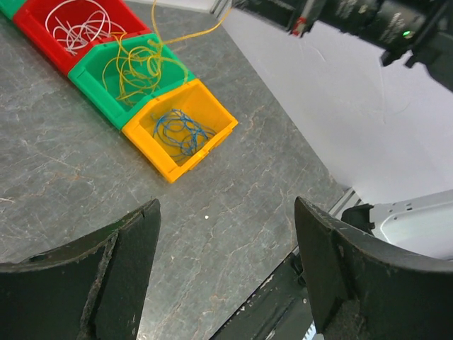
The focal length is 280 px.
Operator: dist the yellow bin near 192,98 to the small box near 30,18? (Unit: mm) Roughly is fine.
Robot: 284 millimeters
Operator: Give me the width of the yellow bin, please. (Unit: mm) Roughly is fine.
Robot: 124 millimeters
